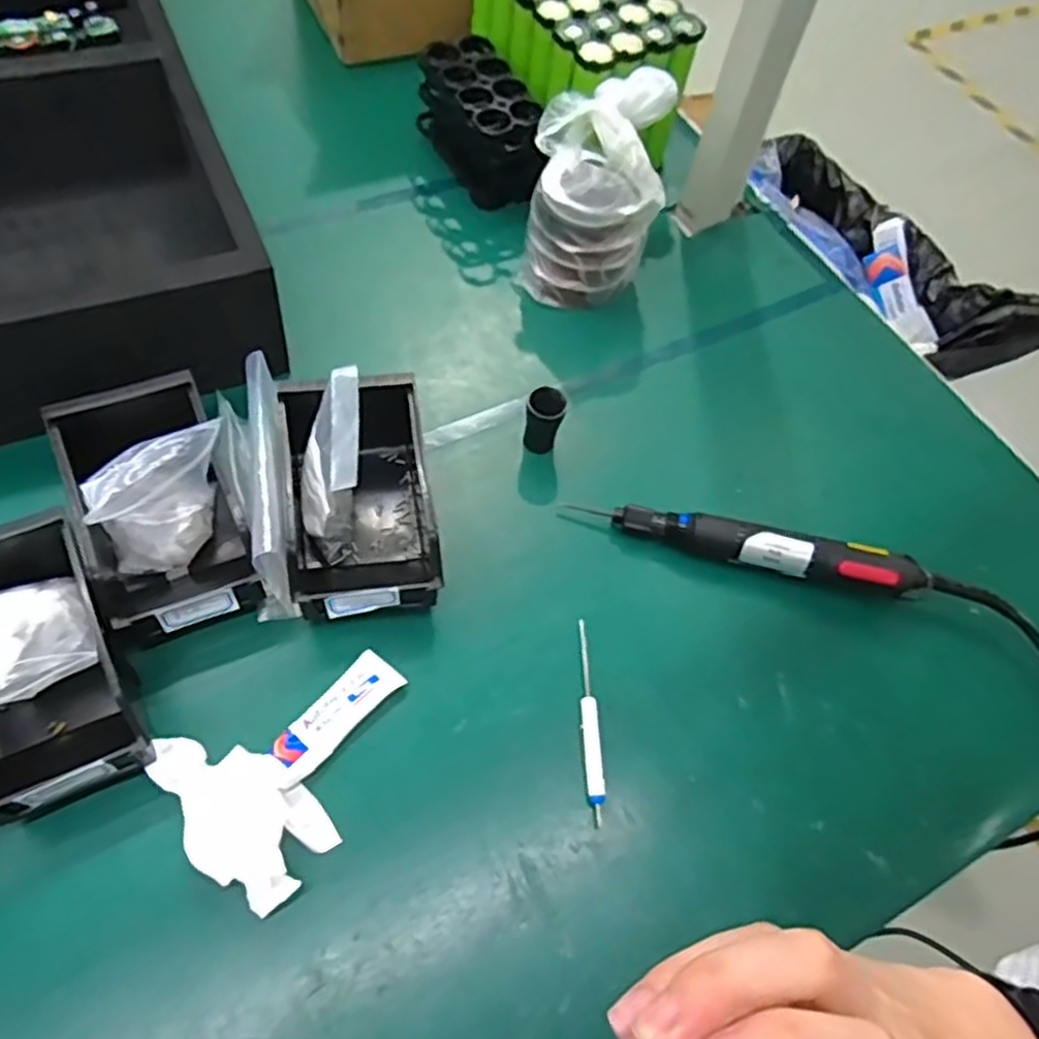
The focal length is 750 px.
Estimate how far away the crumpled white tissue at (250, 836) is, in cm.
48.1
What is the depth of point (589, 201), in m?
0.623
